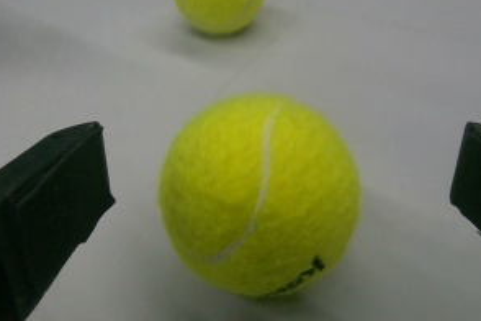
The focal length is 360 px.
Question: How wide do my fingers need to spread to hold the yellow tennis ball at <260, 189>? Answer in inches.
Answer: 2.3 in

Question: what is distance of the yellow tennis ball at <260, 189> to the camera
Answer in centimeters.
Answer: 9.1 cm

